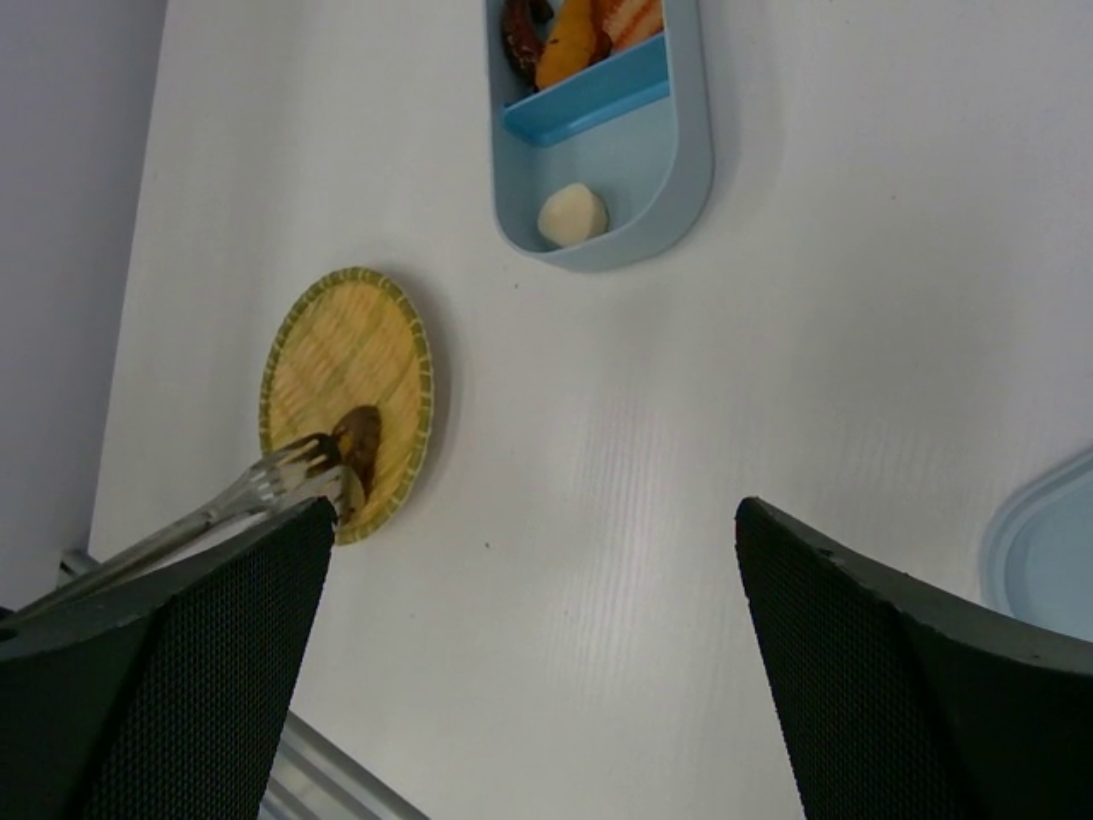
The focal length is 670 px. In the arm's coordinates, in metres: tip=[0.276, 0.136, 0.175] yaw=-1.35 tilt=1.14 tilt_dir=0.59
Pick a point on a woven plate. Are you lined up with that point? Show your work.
Woven plate: at (350, 345)
Going straight down, the gripper lands at: (772, 509)
Error right in the picture ≈ -0.272 m
Error up in the picture ≈ 0.107 m
Picture right, in the arm's axes = (cos(yaw), sin(yaw)) = (cos(-1.35), sin(-1.35)) = (0.219, -0.976)
Picture up, in the arm's axes = (-sin(yaw), cos(yaw)) = (0.976, 0.219)
Move = error right × picture right + error up × picture up = -0.272 × (0.219, -0.976) + 0.107 × (0.976, 0.219) = (0.045, 0.289) m
Target = tip + move = (0.276, 0.136) + (0.045, 0.289) = (0.321, 0.425) m
Length of the move = √(0.045² + 0.289²) = 0.292 m
Lined up (within 0.02 m)? 0.292 ≥ 0.02, so no
